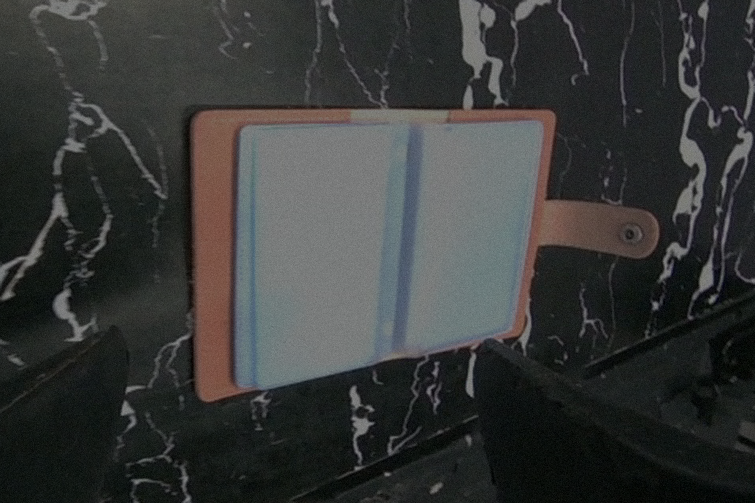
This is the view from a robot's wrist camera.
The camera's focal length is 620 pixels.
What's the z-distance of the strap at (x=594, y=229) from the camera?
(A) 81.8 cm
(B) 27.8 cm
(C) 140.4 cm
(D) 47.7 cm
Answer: B
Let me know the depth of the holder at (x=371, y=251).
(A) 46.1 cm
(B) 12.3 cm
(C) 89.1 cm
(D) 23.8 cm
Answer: D
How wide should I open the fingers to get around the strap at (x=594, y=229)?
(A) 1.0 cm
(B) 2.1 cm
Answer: B
